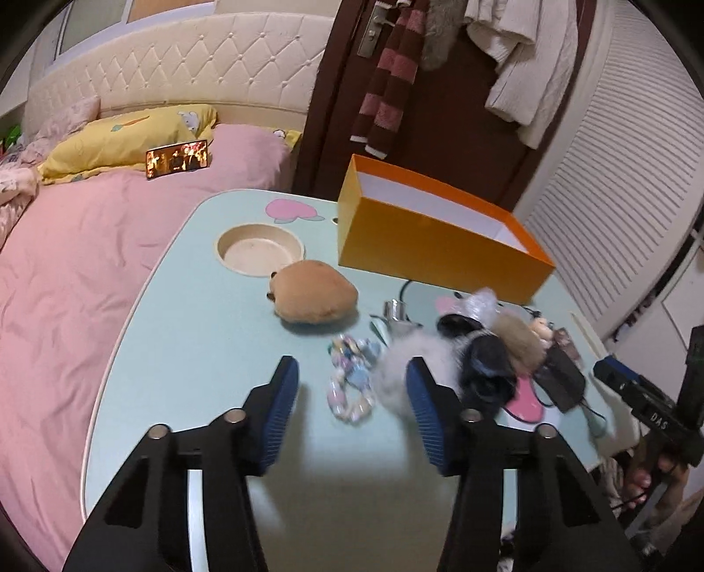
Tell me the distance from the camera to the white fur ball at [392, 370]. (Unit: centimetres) Around 15.7 cm.
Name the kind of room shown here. A bedroom
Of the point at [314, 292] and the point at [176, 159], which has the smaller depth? The point at [314, 292].
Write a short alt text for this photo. A gripper reaches over a pale table holding a plush toy, a beaded bracelet, an open box and a pile of small items, with a bed beside it.
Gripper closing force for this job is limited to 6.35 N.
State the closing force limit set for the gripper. The gripper's closing force is limited to 6.35 N.
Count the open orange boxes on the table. One
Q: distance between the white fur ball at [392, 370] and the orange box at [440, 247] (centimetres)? Around 12.7 cm.
